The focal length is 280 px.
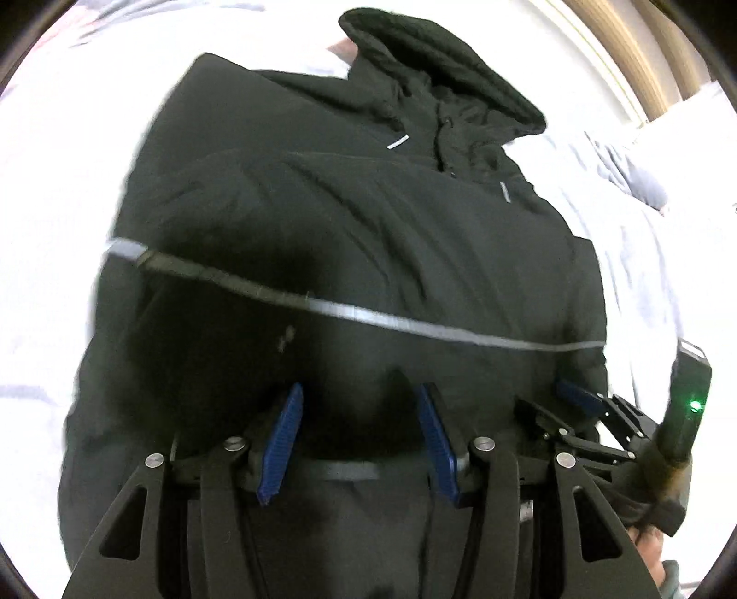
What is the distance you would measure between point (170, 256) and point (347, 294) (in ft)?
0.30

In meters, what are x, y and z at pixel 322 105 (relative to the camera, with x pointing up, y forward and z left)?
(0.156, 0.169, 0.032)

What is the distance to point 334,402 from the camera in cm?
13.3

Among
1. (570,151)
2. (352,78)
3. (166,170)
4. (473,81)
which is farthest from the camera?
(570,151)

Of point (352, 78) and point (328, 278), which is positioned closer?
point (328, 278)

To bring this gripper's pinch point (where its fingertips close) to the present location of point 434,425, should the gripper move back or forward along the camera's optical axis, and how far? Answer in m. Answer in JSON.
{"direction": "back", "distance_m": 0.040}

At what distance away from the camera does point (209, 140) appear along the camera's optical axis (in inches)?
5.03

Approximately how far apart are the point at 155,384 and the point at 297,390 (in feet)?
0.22

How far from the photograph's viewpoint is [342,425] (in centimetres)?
13.2

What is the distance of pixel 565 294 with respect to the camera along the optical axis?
24.9cm

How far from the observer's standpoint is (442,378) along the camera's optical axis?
0.16 metres

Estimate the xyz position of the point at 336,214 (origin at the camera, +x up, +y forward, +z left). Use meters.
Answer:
(0.057, 0.154, 0.016)

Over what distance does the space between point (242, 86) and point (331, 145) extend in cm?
8.7

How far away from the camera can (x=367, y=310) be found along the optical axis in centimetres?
15.0

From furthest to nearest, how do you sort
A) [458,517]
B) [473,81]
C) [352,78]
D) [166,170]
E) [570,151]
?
[570,151], [473,81], [352,78], [458,517], [166,170]

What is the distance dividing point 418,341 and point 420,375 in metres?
0.02

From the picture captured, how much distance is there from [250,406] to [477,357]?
0.14m

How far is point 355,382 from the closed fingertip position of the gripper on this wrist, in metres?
0.01

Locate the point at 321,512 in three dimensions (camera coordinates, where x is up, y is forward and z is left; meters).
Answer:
(-0.102, 0.119, 0.022)

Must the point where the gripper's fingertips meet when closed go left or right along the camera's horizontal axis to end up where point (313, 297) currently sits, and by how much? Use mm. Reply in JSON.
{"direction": "left", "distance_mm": 25}

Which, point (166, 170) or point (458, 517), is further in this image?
point (458, 517)

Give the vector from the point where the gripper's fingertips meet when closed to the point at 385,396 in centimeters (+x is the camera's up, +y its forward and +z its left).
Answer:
(-0.9, 1.4, -1.1)

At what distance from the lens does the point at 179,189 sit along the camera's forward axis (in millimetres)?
117

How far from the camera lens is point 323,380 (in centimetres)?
13.2

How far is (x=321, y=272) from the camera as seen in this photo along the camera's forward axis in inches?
5.61

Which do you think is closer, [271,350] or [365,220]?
[271,350]

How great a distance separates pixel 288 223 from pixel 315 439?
110mm
